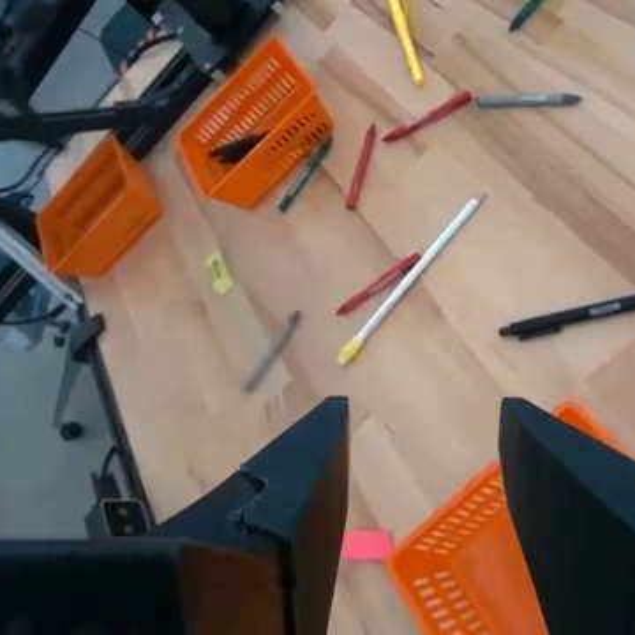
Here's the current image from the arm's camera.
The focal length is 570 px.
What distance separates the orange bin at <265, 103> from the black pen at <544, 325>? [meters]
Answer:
0.398 m.
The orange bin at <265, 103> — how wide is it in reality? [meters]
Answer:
0.163 m.
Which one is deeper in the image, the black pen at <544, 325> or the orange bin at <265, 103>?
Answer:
The orange bin.
